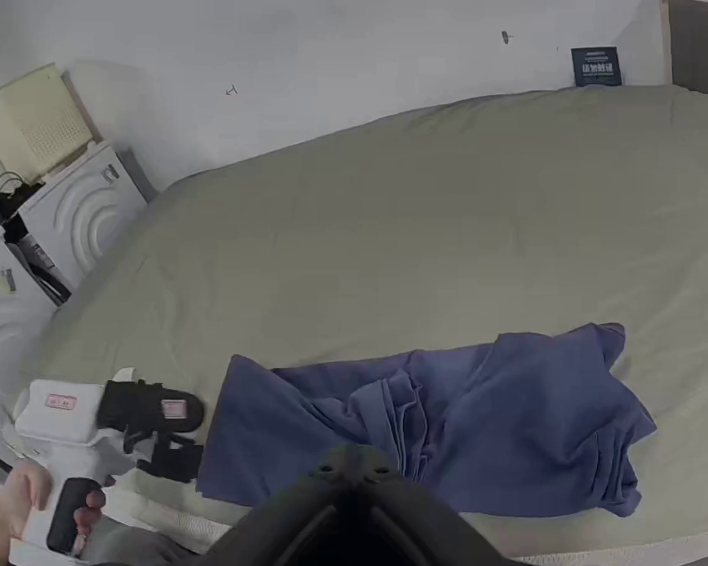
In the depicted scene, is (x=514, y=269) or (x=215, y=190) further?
(x=215, y=190)

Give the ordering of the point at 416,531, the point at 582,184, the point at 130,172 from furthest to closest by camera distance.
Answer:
1. the point at 130,172
2. the point at 582,184
3. the point at 416,531

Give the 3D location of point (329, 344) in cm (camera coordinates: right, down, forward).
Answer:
(-2.9, 7.3, 41.7)

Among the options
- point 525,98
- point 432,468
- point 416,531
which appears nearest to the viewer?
point 416,531

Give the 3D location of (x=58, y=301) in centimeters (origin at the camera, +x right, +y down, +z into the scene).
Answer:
(-106.3, 5.8, 99.4)

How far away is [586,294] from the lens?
0.345 metres

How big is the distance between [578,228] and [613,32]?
3.289ft

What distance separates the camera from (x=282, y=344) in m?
0.441

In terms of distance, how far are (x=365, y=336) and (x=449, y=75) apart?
1.014 metres

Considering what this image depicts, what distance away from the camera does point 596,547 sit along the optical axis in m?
0.176

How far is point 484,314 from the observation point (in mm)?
376

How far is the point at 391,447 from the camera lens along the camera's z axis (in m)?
0.268

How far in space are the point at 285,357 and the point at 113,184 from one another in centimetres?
134.7

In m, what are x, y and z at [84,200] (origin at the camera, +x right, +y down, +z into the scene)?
(-1.045, -0.329, 1.107)

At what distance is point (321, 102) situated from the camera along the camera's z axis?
1158 mm

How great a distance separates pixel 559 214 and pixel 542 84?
83.8 centimetres

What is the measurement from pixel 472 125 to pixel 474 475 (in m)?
0.824

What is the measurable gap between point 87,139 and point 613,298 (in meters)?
1.888

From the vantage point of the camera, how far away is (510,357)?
10.10 inches

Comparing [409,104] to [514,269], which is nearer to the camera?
[514,269]

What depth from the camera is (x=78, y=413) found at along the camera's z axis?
0.240m

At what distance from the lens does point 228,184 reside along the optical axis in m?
1.060

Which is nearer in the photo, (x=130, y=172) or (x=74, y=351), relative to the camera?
(x=74, y=351)
